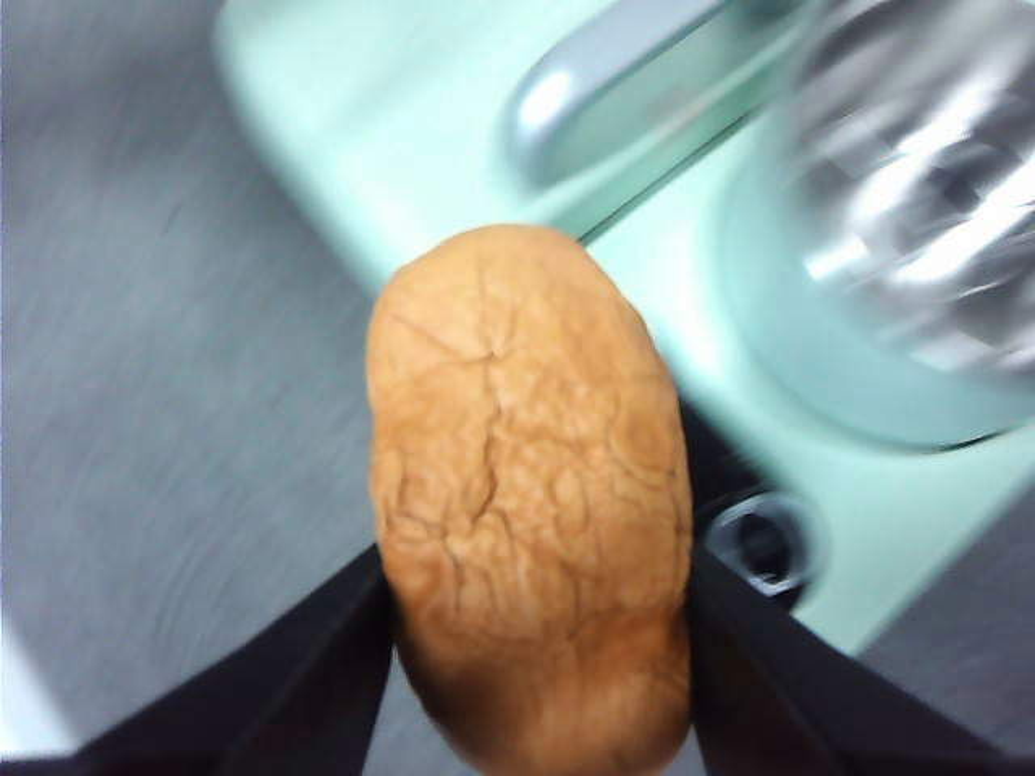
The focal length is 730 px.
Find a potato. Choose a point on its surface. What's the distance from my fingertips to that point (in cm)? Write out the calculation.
Where the fingertips would meet: pixel (536, 560), depth: about 12.3 cm
Potato: pixel (526, 501), depth: about 9.9 cm
Forward = object depth - fingertip depth = 9.9 - 12.3 = -2.4 cm
Right of the fingertips: about -0.2 cm
Down from the fingertips: about -1.4 cm
Straight-line distance = sqrt(forward^2 + right^2 + down^2) = sqrt((-2.4)^2 + (-0.2)^2 + (-1.4)^2) = 2.8 cm
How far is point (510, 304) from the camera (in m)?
0.109
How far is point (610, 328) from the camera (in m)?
0.112
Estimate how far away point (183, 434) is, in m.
0.332
